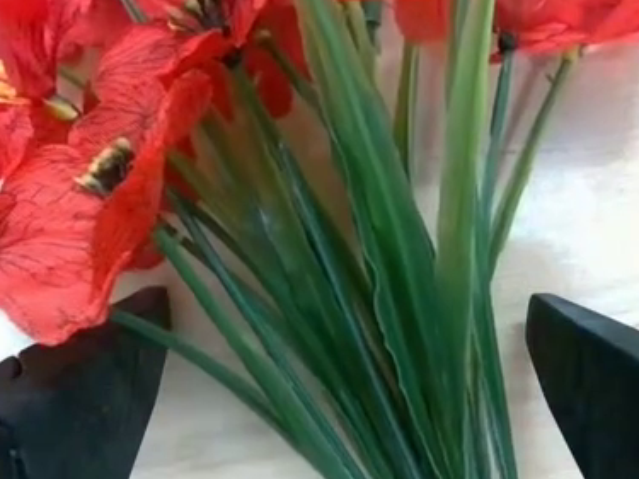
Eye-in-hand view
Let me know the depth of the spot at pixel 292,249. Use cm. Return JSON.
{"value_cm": 9}
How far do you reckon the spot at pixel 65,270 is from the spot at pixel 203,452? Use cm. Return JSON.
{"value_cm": 6}
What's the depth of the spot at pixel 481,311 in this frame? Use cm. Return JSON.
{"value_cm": 10}
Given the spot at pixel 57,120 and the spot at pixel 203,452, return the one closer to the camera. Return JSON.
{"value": "spot at pixel 57,120"}
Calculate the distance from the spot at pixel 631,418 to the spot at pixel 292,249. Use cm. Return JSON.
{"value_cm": 6}
